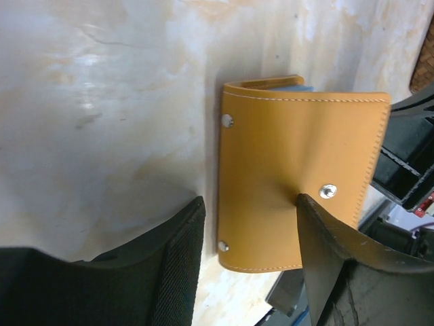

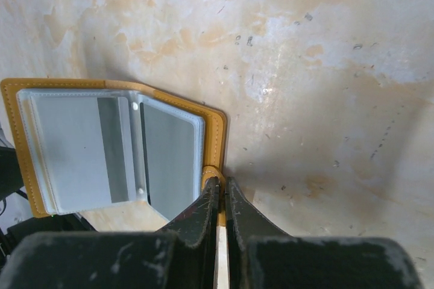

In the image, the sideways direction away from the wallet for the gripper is right.
